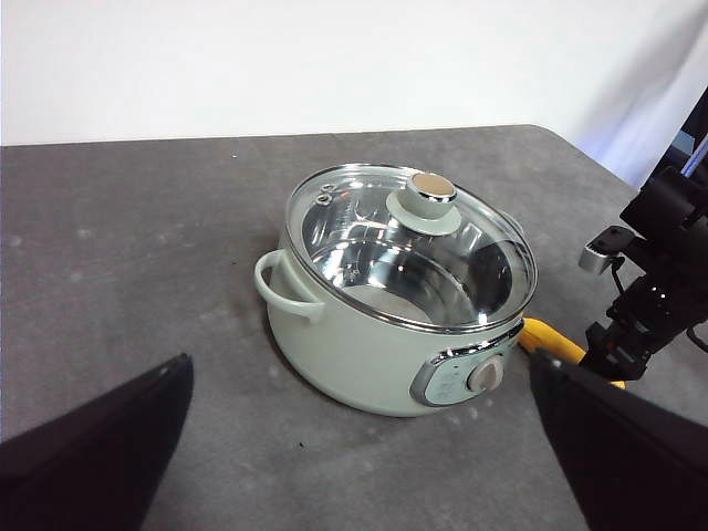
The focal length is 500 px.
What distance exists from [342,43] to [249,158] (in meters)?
0.238

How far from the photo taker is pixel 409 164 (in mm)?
864

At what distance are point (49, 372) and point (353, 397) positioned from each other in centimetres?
26.1

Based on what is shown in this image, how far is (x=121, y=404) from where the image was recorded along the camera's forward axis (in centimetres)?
10.0

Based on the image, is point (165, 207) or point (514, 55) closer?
point (165, 207)

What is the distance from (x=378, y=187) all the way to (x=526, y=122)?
783mm

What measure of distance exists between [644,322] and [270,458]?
33.1 cm

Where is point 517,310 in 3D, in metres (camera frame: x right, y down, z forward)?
(0.128, 0.036, 0.417)

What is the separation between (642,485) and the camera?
3.54 inches

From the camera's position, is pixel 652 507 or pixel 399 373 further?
pixel 399 373

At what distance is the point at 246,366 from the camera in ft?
1.581

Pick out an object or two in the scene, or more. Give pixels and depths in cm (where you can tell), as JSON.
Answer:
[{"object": "pot", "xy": [366, 355], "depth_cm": 40.2}, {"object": "lid", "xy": [409, 243]}]

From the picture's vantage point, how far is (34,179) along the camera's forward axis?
2.014 feet

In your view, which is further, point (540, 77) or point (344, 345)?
point (540, 77)

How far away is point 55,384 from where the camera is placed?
1.393ft

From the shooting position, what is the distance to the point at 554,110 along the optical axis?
1.190m

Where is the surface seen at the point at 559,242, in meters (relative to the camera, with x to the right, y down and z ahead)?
(0.306, -0.037, 0.782)

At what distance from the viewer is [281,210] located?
68.2cm
